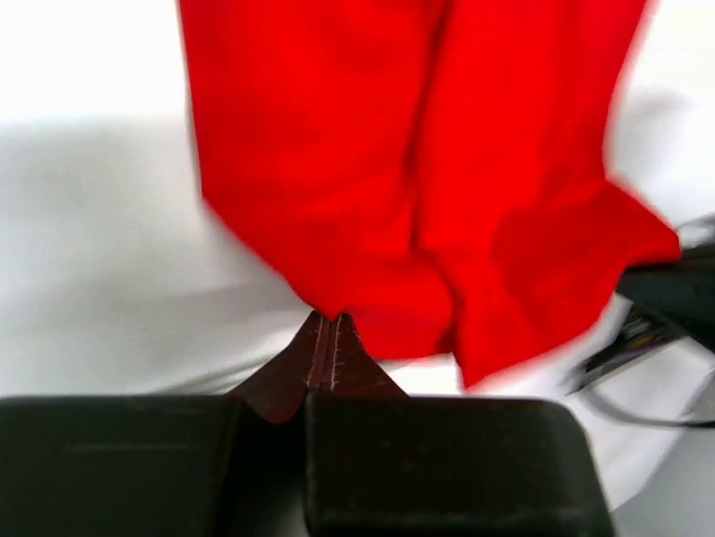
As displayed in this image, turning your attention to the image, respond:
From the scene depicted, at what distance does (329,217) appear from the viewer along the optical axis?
0.19m

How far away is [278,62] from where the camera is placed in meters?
0.15

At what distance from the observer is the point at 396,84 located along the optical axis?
0.575ft

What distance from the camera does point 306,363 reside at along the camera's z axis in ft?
0.32

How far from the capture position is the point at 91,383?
0.18 metres

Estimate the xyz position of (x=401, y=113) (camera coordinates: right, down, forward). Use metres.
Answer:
(0.018, -0.064, 0.183)

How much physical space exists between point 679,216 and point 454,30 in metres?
0.29

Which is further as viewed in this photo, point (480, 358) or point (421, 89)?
point (480, 358)

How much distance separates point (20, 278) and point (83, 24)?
83mm

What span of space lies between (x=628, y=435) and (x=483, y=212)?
1.662 feet

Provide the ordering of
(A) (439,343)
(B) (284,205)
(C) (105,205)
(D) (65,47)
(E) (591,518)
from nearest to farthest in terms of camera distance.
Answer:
(E) (591,518) < (D) (65,47) < (C) (105,205) < (B) (284,205) < (A) (439,343)

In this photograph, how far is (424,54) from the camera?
17.5cm

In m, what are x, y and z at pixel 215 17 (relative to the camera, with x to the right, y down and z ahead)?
(-0.043, -0.077, 0.133)

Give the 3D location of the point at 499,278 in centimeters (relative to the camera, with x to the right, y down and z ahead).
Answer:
(7.8, 0.6, 24.3)

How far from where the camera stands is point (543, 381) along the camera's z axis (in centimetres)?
36.7

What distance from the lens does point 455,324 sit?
236mm

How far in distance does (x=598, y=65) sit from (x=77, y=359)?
27.3 cm

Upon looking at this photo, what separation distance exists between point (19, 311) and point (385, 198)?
0.14 meters

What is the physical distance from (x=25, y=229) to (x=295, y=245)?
0.304 feet

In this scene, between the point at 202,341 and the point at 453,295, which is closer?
the point at 202,341

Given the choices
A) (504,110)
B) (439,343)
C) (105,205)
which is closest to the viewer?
(105,205)

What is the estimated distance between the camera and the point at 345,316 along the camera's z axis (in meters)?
0.14

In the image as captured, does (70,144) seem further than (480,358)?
No
